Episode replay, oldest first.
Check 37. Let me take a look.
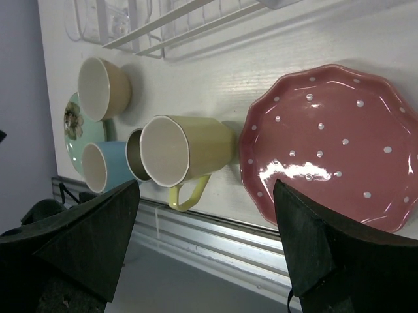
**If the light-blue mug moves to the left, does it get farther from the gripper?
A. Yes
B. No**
A

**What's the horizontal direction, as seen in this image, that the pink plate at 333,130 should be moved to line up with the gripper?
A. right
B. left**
B

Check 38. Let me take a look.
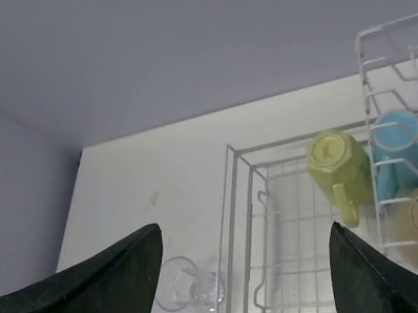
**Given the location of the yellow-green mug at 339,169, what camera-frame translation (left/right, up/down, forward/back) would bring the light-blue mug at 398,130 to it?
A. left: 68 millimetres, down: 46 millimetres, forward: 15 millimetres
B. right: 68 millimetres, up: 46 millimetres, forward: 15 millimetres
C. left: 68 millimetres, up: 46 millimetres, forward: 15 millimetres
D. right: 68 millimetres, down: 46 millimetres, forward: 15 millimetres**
A

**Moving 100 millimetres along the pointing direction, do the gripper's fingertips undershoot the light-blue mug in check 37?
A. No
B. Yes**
B

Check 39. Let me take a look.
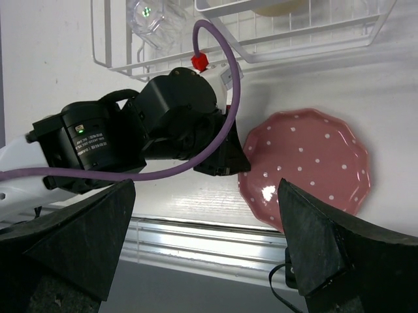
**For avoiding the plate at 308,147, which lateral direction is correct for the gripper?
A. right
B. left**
B

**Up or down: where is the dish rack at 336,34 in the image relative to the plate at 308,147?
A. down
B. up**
B

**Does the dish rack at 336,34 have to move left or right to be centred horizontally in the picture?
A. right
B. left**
B

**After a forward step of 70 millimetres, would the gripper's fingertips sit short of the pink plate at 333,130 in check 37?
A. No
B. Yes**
B

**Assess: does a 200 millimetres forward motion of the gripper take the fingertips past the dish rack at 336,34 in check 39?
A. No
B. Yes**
A

